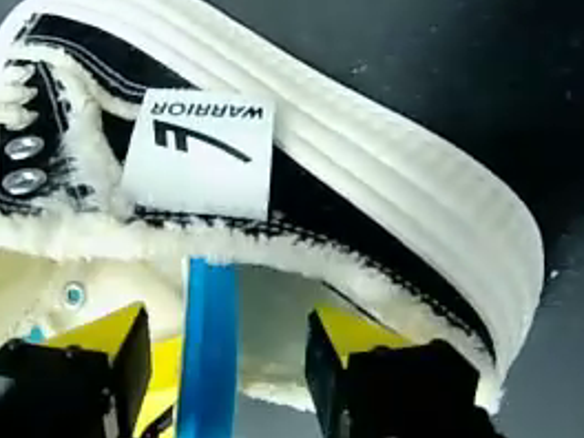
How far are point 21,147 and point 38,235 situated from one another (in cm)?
3.7

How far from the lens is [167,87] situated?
4.84 inches

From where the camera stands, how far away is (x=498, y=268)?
0.341 ft

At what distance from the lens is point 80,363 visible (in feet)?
0.242

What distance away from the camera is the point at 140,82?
124 mm

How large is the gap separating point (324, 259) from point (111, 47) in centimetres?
9.5

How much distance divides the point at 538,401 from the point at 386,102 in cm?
13.0

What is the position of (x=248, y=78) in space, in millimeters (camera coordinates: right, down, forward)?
(-12, -39, 124)

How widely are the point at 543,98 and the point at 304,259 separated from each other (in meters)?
0.068

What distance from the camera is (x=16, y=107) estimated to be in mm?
123

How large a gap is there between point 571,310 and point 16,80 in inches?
7.74

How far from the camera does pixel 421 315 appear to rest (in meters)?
0.100

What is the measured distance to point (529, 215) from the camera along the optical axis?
0.110 m

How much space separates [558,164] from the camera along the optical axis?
4.13 inches

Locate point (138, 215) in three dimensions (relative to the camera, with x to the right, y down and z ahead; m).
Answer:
(-0.033, 0.000, 0.098)

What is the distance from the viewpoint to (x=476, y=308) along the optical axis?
10.3 cm

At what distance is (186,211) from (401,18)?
72mm

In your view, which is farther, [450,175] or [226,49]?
[226,49]

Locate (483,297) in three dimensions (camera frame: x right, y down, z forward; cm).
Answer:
(4.5, 2.0, 10.3)

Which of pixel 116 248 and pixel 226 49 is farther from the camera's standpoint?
pixel 226 49
